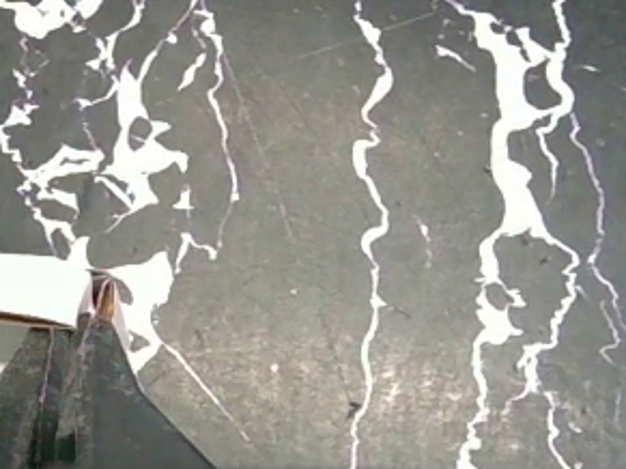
Prompt: How far back from the lens is the surface at 257,153?
Response: 248 mm

Prompt: What's the depth of the surface at 147,117 in this frame?
Response: 247 mm

Prompt: How much distance separates the camera from the surface at 280,177?
Response: 247 mm

Prompt: Work out how far the surface at 155,214 is from the camera's viewpoint.
Response: 240 mm

Prompt: Need depth of the surface at 485,37 from the camera.
Response: 265 mm

